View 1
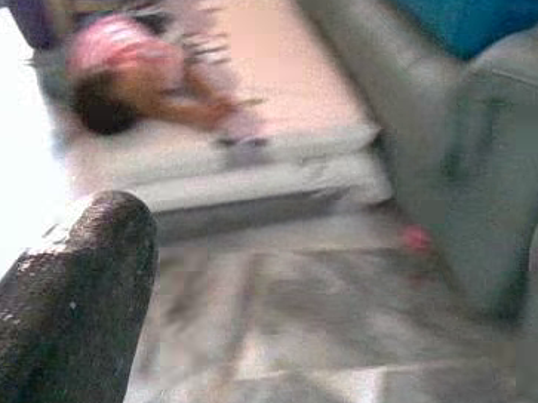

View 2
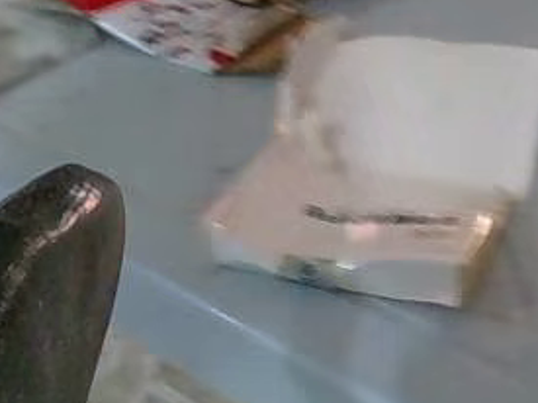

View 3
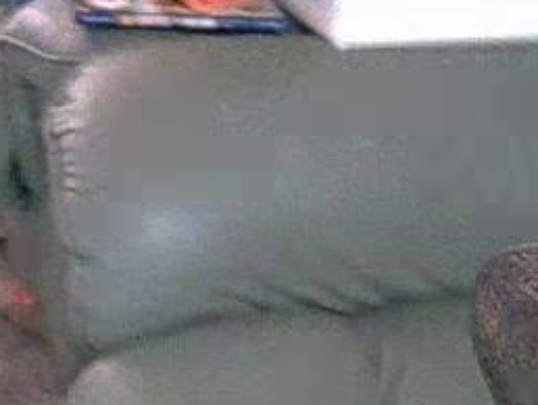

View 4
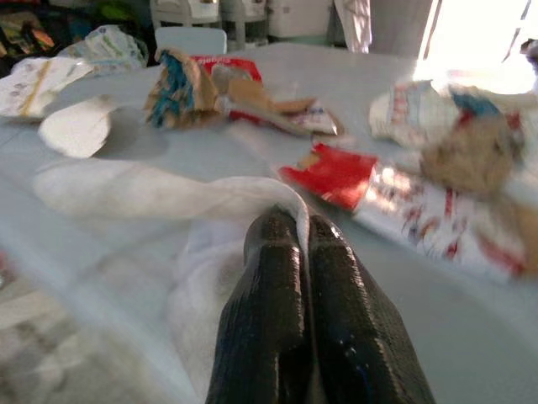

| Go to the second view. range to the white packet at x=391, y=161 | 33 cm |
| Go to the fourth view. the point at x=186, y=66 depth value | 31 cm |
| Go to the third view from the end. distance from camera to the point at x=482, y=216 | 29 cm |
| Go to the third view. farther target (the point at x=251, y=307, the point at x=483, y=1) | The point at x=483, y=1 |
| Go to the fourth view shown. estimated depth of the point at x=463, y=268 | 19 cm |
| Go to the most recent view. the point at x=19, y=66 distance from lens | 34 cm |
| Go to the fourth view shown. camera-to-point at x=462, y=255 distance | 19 cm |
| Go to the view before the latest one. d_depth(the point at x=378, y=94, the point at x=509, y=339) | 63 cm |
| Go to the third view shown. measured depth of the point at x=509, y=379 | 10 cm |
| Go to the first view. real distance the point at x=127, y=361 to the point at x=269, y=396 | 101 cm |
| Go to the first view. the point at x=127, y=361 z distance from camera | 9 cm |
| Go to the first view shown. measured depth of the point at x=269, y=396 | 105 cm |
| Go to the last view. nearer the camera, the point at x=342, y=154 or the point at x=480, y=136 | The point at x=480, y=136 |
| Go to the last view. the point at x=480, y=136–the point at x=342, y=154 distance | 10 cm |
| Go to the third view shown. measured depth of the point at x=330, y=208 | 67 cm |
